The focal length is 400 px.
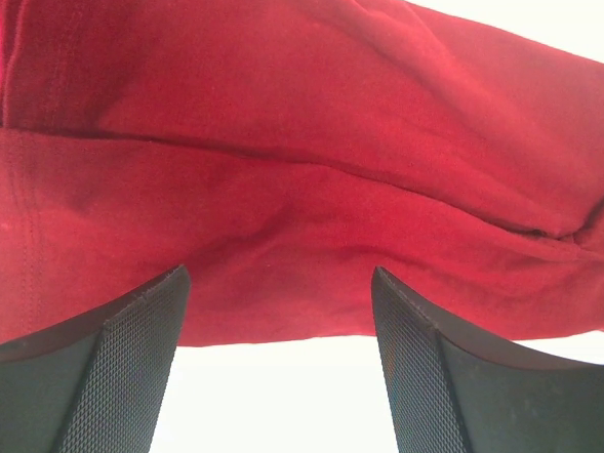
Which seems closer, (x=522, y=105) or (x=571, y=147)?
(x=522, y=105)

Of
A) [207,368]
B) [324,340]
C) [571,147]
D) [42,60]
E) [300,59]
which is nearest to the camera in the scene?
[42,60]

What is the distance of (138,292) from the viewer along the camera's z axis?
11.4cm

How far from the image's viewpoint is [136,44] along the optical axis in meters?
0.182

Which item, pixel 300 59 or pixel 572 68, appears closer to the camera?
pixel 300 59

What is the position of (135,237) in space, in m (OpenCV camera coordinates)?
(-0.084, 0.005, 0.202)

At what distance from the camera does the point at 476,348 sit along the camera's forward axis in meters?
0.077

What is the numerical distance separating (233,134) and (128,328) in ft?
0.448

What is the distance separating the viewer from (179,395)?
244 millimetres

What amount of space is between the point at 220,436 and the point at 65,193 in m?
0.185

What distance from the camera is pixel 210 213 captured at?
21.3 cm

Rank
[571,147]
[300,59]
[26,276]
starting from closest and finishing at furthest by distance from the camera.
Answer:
[26,276] < [300,59] < [571,147]

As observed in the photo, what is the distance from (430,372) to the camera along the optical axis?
87 mm

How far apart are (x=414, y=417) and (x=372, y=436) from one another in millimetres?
244

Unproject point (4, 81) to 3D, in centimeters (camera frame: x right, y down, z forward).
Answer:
(-11.1, -5.4, 14.7)

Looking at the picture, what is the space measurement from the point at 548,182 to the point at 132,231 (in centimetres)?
28.3

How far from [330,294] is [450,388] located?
0.179 meters

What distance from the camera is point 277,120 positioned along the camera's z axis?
218 mm

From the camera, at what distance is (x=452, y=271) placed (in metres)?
0.287

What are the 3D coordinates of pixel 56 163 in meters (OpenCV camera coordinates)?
(-0.100, -0.026, 0.160)

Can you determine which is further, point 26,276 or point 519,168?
point 519,168

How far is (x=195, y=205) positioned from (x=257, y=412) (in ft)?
0.493

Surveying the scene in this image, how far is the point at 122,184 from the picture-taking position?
0.186 m
